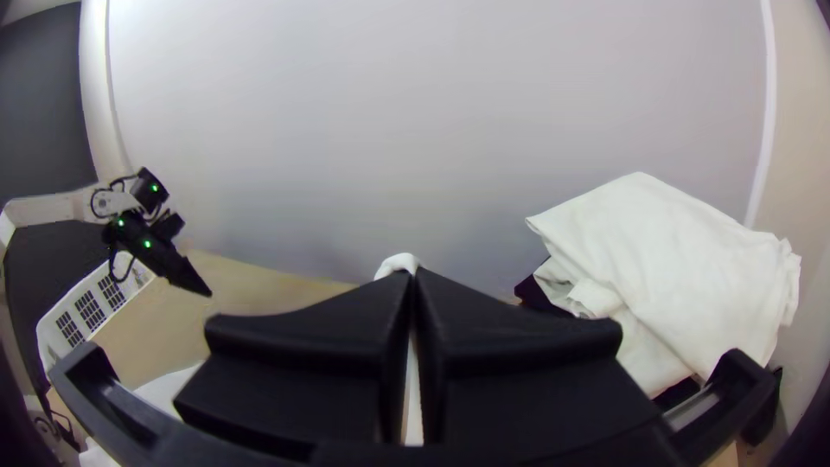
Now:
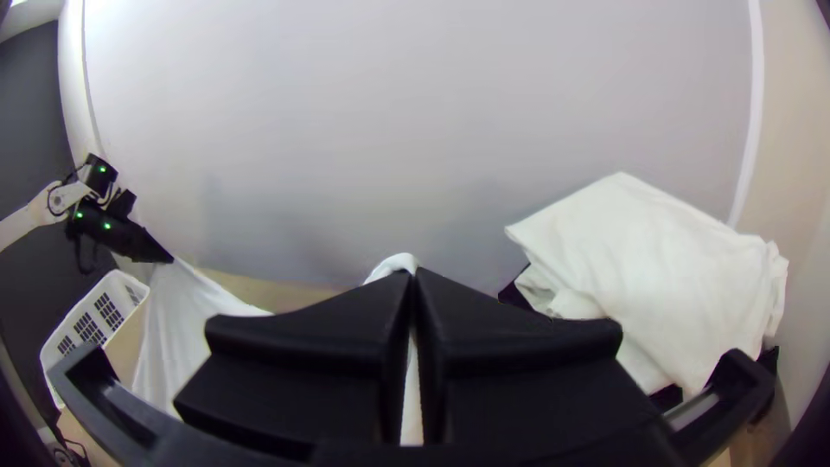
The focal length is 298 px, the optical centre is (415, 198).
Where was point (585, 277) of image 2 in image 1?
[606, 266]
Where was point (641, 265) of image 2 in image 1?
[661, 254]
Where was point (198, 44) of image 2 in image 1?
[222, 35]
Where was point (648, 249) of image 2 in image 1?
[666, 239]
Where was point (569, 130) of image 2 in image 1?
[587, 129]
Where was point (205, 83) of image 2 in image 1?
[227, 73]
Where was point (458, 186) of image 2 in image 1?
[477, 182]
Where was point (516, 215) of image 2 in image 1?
[535, 209]
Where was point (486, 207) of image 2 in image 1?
[504, 204]
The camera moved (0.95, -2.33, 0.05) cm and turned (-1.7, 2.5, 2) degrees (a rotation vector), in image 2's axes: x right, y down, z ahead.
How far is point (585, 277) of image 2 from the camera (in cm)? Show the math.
In image 1: (606, 266)
Lens distortion: too large to triangulate
Depth by eye ~ 23.3 cm
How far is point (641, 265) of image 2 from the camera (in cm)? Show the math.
In image 1: (661, 254)
Lens distortion: too large to triangulate
Depth by eye ~ 20.6 cm
